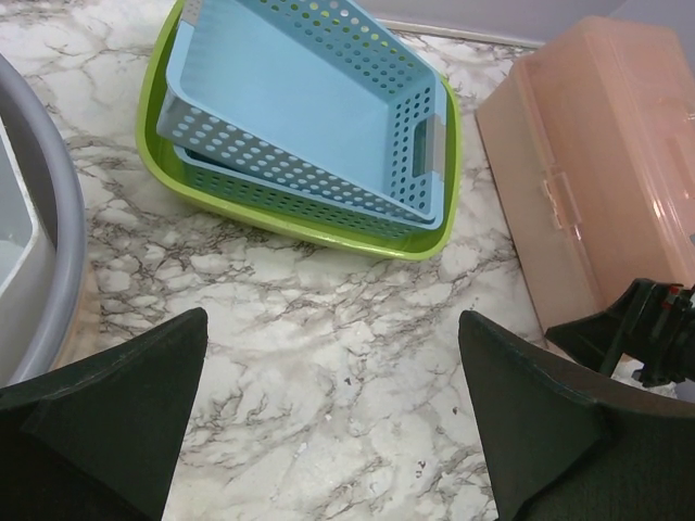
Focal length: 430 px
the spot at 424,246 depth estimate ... 51 centimetres
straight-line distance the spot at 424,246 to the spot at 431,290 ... 9 centimetres
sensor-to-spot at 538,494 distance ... 9 centimetres
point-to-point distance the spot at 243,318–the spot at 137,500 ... 37 centimetres
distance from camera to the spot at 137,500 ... 10 centimetres
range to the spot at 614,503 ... 7 centimetres
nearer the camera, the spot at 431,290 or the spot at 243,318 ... the spot at 243,318
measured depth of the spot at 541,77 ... 55 centimetres
